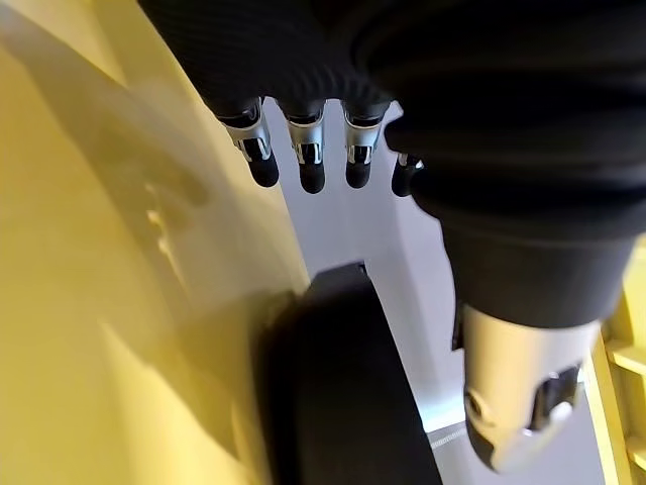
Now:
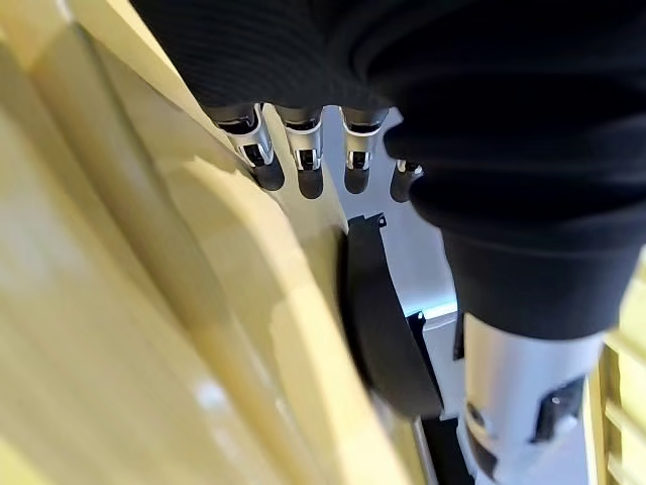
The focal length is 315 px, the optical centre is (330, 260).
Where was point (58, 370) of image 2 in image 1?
out of view
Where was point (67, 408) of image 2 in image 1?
out of view
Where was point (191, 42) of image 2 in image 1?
on the gripper
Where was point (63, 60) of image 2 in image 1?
out of view
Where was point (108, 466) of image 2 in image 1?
out of view
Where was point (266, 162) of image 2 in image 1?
on the gripper
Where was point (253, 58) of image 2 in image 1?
on the gripper
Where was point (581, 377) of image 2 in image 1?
on the gripper
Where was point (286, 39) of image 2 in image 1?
on the gripper
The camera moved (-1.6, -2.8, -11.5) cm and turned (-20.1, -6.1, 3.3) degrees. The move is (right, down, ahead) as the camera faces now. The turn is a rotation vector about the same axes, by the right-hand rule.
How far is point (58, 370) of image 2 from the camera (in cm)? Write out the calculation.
Match in image 1: out of view, so can't triangulate
Depth ≈ 6.6 cm
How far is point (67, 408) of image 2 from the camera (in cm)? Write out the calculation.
Match in image 1: out of view, so can't triangulate
Depth ≈ 6.6 cm
